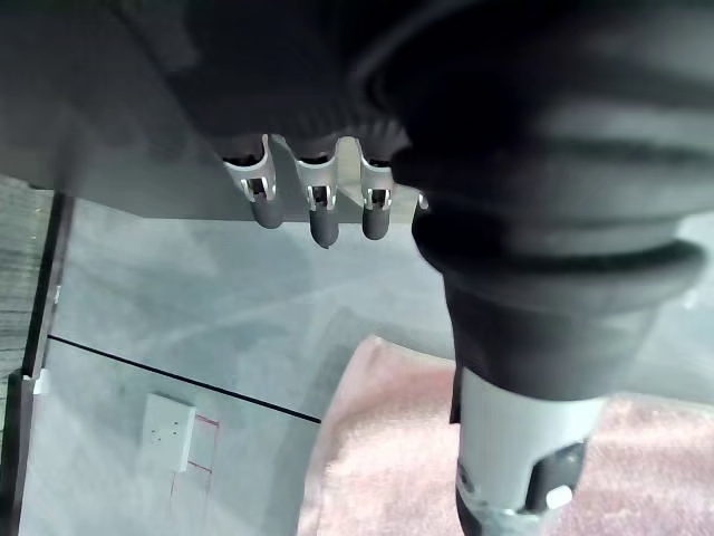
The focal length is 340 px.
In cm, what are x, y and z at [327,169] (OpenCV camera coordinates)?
(-1.5, -4.6, 13.9)

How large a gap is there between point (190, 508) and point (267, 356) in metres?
0.281

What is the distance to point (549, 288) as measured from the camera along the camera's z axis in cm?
6.2

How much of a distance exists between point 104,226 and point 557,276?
2.792 ft

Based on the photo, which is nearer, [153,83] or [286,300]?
[153,83]

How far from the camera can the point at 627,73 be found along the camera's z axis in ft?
0.136

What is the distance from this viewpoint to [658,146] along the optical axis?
4.6 centimetres

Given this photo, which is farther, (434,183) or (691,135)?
(434,183)

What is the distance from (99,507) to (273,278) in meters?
0.566

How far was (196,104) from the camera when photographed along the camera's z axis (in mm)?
83

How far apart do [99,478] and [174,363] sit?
291mm

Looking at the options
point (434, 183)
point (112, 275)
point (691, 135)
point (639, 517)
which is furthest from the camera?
point (112, 275)

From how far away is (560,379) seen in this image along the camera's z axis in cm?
7.4

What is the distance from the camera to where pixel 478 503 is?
0.378ft

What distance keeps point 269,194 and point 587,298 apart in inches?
5.05

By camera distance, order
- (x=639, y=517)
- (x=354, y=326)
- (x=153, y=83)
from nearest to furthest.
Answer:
(x=153, y=83), (x=639, y=517), (x=354, y=326)

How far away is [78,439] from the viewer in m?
0.672

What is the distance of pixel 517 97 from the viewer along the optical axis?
0.049 meters

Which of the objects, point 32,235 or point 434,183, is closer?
point 434,183

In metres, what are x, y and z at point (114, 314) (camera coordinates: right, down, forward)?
(-0.483, 0.065, 0.657)

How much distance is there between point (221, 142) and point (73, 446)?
86.9 centimetres

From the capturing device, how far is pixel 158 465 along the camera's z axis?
0.575m

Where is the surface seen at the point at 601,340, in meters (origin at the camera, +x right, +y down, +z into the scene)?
(0.047, 0.012, 0.067)
